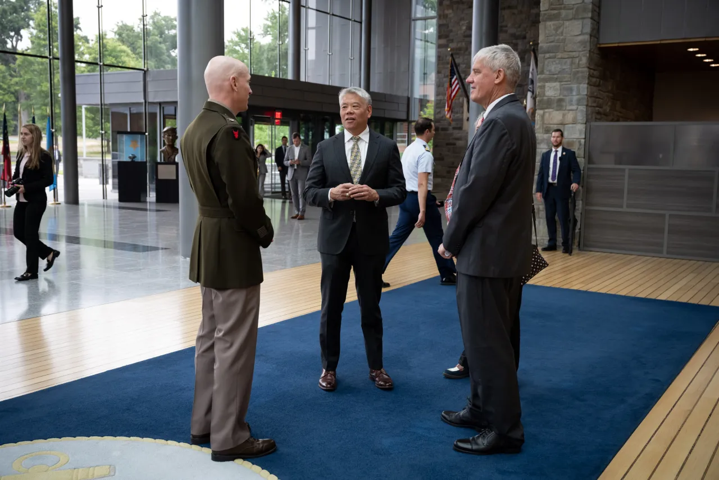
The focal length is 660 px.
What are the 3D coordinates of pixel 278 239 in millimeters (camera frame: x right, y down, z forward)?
(-1295, -13, 10602)

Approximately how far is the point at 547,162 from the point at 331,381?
22.6ft

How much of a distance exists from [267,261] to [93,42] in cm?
1212

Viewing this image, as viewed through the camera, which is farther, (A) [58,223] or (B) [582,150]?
(A) [58,223]

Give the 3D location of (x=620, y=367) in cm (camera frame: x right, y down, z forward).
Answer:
(175, 86, 447)

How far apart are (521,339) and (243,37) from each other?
18.3 m

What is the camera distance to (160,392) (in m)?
3.79

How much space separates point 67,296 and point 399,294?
315 centimetres

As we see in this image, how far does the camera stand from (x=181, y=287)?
265 inches

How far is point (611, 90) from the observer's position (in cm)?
1097

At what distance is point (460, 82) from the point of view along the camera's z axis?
13.0m

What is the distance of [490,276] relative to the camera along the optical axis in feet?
9.91

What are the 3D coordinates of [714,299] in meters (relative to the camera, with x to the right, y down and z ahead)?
(3.62, 0.61, 6.77)

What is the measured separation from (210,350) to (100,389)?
3.75 ft

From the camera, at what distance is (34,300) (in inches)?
234

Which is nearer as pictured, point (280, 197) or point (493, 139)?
point (493, 139)

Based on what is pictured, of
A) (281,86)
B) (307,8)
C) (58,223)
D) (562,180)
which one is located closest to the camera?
(562,180)

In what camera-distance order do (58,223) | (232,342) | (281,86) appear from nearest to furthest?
(232,342), (58,223), (281,86)

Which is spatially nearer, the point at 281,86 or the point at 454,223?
the point at 454,223

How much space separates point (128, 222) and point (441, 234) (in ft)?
24.4

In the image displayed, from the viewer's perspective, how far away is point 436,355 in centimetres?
465

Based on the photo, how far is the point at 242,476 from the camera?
111 inches

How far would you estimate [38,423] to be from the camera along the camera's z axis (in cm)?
331
